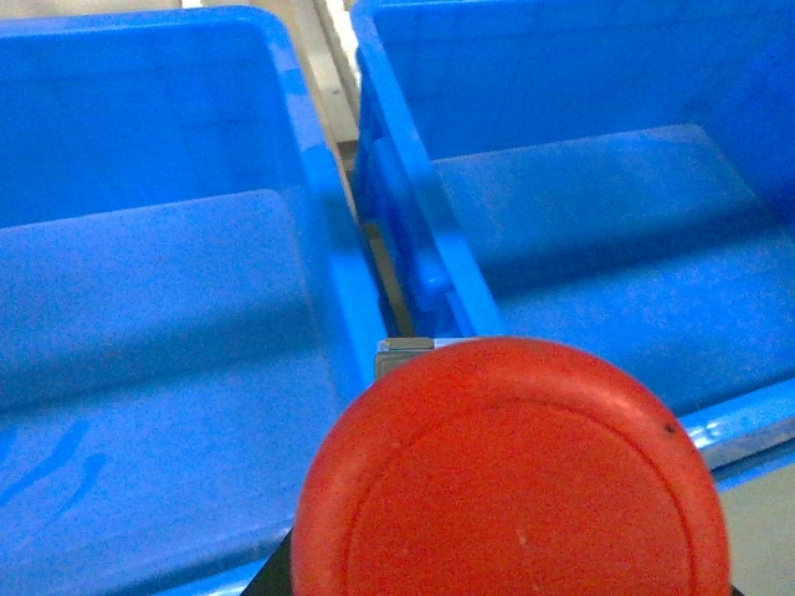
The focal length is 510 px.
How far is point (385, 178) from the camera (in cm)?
29.3
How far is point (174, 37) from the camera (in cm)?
29.7
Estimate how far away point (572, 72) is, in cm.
43.0
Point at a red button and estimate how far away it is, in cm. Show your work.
Position in the image: (506, 466)
Endpoints: (312, 467), (704, 467)
Size in the image = 704 - 312 = 392 px
Real size ≈ 5.5 cm
Depth = focal length · real size / size in the image = 510 · 5.5 / 392 = 7.2 cm
